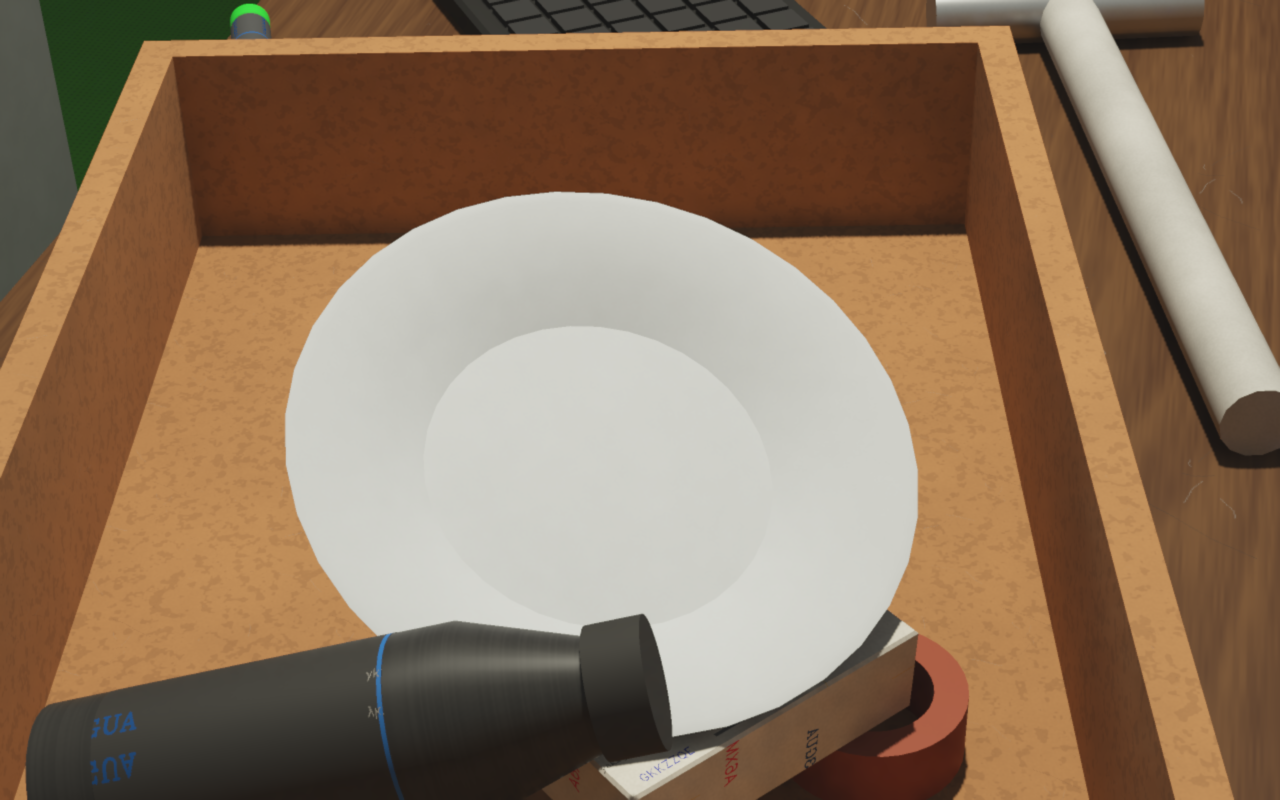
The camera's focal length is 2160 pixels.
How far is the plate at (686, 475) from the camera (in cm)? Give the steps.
True size ≈ 15.9 cm
Edge pixels: (304, 346), (910, 551)
Size in the image = √((910 - 304)² + (551 - 346)²) = 640 px
Distance from the camera = focal length × true size / size in the image = 2160 × 15.9 / 640 = 53.7 cm
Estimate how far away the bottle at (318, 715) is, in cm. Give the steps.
True size ≈ 13.9 cm
Edge pixels: (32, 726), (669, 703)
Size in the image = √((669 - 32)² + (726 - 703)²) = 637 px
Distance from the camera = focal length × true size / size in the image = 2160 × 13.9 / 637 = 47.1 cm
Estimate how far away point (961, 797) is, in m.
0.551
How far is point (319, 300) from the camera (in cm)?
74.8
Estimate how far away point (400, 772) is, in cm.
45.3
